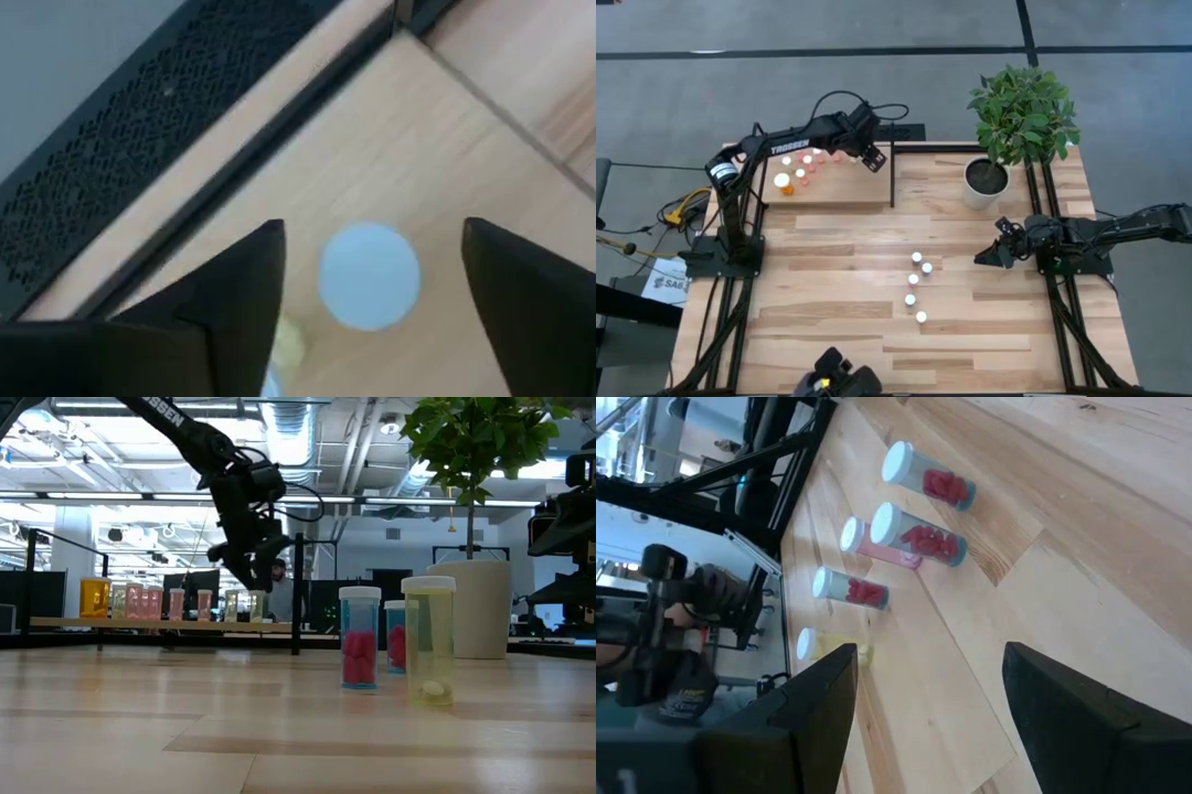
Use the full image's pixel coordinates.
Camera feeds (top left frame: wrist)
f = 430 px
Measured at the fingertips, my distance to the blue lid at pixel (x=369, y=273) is one centimetre.
